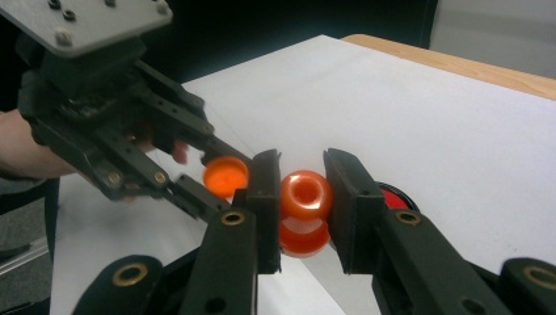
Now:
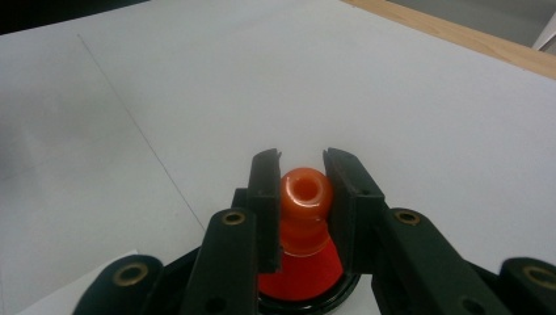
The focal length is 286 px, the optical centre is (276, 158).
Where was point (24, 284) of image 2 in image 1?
hidden
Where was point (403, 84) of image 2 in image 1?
[445, 117]
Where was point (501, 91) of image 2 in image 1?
[529, 118]
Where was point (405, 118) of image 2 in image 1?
[448, 141]
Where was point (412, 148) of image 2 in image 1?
[454, 162]
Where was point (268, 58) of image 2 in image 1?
[337, 102]
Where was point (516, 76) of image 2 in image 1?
[543, 107]
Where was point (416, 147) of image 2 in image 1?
[457, 161]
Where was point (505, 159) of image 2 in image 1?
[530, 168]
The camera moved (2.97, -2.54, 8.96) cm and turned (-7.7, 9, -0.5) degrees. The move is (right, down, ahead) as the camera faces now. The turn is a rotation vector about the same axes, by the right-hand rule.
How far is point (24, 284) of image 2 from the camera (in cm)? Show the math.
Match in image 1: hidden, so can't triangulate
Depth by eye ~ 13.5 cm
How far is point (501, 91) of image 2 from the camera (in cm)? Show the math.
Match in image 1: (529, 118)
Lens distortion: small
Corrected for the turn = (529, 118) rotated by (7.7, -9, 0.5) degrees = (464, 87)
Parallax in x = 464 - 501 = -37 px
Pixels from centre = 464 - 276 = 188 px
Depth = (focal length * move right - pixels from centre * move ahead) / parallax = (286 * 2.97 - 188 * 8.96) / (-37) = (849.42 - 1684.48) / (-37) = -835.06 / (-37) = 22.6 cm
